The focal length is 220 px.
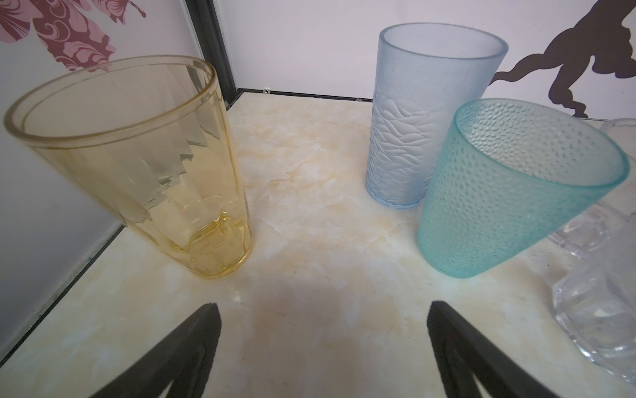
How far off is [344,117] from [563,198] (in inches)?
11.43

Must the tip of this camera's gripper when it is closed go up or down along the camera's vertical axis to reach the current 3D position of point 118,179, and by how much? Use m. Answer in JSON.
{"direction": "up", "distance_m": 0.055}

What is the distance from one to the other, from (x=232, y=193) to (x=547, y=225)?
17.9cm

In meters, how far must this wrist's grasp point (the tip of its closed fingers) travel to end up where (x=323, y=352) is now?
0.080

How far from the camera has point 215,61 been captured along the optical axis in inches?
15.86

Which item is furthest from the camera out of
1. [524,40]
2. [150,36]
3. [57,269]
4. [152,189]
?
[524,40]

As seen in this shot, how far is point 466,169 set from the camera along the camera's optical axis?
0.398 ft

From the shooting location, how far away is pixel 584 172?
12.4 centimetres

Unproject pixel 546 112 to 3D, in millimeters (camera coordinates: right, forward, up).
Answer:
(143, 141, 45)

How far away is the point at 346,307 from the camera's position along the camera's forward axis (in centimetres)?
17.2

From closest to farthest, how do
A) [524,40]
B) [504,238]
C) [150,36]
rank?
[504,238]
[150,36]
[524,40]

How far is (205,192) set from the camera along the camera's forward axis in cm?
12.7

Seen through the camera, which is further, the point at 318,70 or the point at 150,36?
the point at 318,70

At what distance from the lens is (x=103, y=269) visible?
0.193 m

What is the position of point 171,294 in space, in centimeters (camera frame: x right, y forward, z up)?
(-12.1, 17.9, -7.9)

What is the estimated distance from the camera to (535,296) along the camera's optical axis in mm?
176

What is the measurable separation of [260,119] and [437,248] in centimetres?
29.9

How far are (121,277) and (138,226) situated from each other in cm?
11.0

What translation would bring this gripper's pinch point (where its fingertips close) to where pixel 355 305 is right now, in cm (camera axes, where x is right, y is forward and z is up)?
(2.7, 7.9, -3.4)

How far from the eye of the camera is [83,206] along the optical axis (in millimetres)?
248

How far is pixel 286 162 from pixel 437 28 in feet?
0.639

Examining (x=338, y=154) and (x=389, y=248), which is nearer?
(x=389, y=248)

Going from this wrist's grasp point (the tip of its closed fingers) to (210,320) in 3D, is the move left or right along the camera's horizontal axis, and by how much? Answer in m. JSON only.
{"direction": "left", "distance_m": 0.044}

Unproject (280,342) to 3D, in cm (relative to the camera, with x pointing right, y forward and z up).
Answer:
(-2.9, 15.7, -10.1)

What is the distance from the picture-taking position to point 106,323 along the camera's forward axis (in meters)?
0.165

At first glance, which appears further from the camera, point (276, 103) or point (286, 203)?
point (276, 103)

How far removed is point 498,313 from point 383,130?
0.158 m
